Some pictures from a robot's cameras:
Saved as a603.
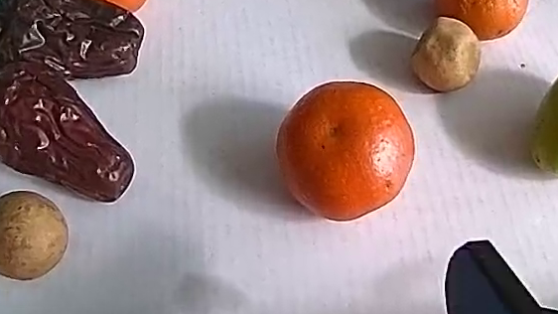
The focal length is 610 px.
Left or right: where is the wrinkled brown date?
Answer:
left
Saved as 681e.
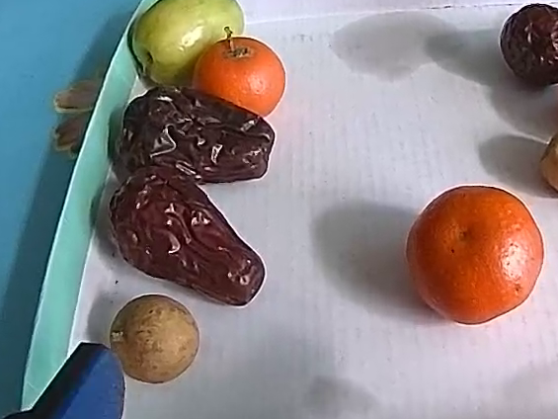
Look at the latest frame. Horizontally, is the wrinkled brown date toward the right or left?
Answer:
left
